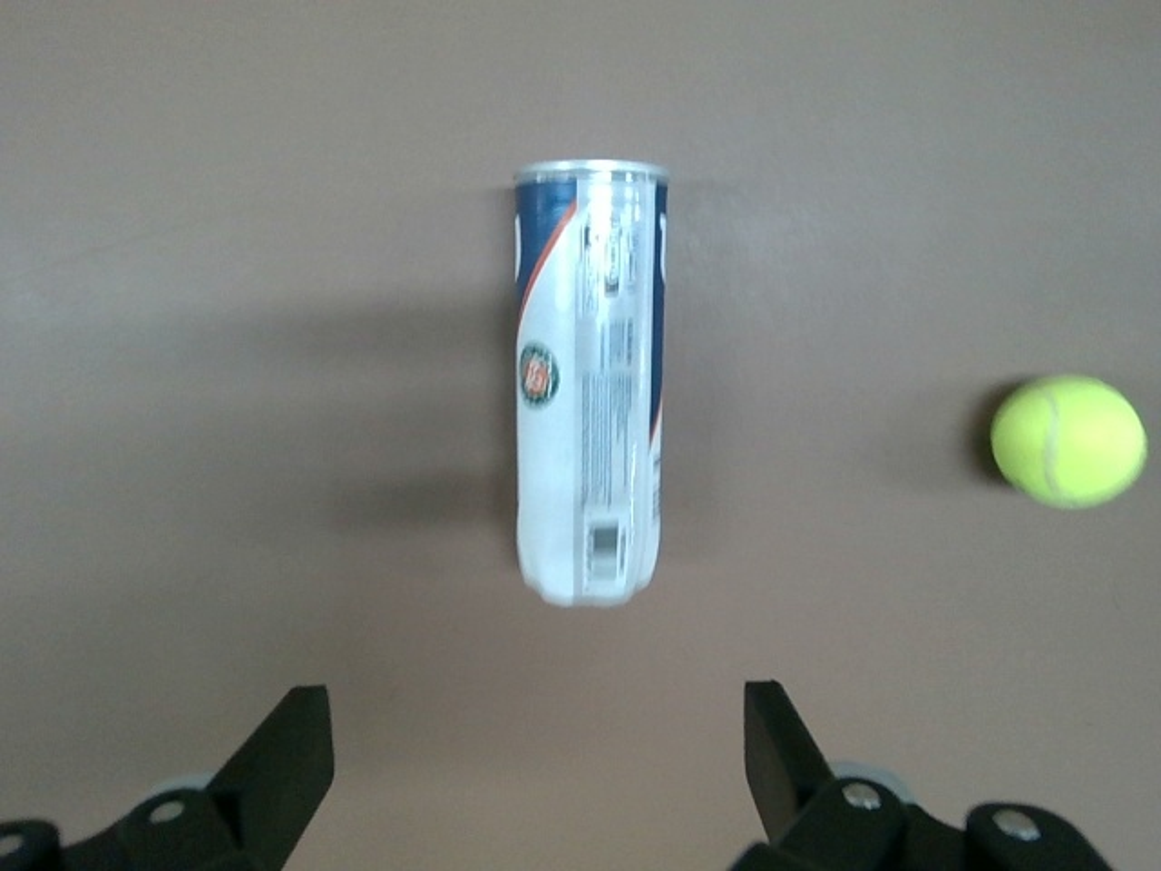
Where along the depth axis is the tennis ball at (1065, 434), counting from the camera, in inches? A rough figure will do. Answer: 13 inches.
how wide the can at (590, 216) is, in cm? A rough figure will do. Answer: 7 centimeters.
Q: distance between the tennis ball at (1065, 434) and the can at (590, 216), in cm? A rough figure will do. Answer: 26 centimeters.
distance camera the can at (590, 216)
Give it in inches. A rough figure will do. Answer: 12 inches.
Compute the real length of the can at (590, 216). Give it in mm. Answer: 204 millimeters.
